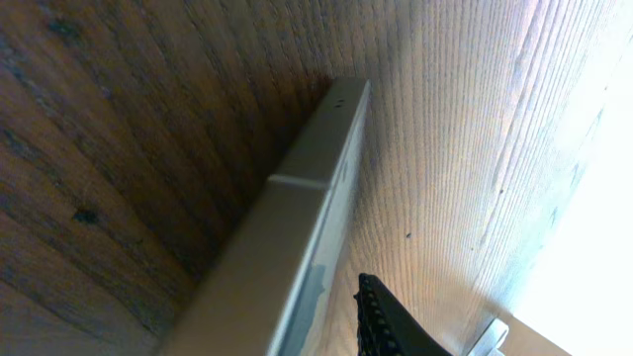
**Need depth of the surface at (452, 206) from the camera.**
about 18.6 cm

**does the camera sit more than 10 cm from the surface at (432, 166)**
yes

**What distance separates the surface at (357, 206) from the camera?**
about 11.7 cm

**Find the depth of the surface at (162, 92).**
about 5.7 cm

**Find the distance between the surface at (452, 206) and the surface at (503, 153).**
about 5.6 cm

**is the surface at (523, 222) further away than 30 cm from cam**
yes

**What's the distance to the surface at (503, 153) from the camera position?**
about 20.5 cm

